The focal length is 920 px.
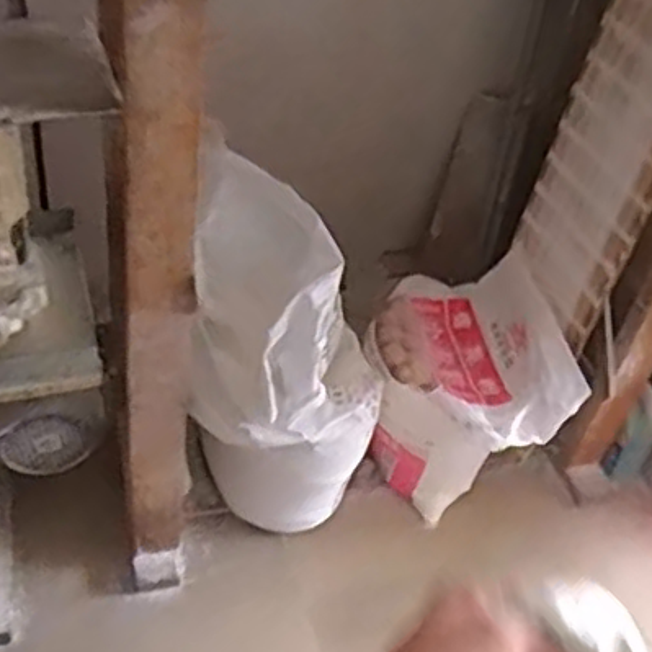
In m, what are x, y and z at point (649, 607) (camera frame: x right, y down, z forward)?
(0.614, 0.533, 1.759)

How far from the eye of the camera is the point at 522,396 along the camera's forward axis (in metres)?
1.70

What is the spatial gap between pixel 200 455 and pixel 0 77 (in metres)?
0.77

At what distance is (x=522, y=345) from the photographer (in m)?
1.74

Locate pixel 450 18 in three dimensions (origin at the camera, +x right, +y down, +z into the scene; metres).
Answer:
(0.269, -0.665, 1.988)

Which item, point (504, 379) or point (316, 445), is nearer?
point (316, 445)

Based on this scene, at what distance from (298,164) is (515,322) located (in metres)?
0.56

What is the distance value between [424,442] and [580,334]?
1.154 ft

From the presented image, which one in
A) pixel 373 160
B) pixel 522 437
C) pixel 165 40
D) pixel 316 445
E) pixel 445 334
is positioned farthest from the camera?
pixel 373 160

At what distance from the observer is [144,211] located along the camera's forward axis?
3.855 ft

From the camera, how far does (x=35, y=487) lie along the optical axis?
1563 millimetres

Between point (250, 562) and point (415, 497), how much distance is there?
13.34 inches

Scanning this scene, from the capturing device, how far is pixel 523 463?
74.92 inches

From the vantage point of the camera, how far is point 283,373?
140.3 cm

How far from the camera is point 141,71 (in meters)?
1.05

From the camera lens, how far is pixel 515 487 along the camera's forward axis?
1.90 m

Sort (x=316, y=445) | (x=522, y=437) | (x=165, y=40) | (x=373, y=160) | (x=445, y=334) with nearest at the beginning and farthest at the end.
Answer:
(x=165, y=40), (x=316, y=445), (x=522, y=437), (x=445, y=334), (x=373, y=160)

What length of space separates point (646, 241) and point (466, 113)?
2.334 feet

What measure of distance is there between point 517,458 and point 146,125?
3.741 feet

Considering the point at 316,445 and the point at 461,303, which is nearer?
the point at 316,445

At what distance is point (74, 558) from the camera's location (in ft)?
5.26

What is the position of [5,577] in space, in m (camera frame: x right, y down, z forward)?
(-0.538, 0.423, 1.554)
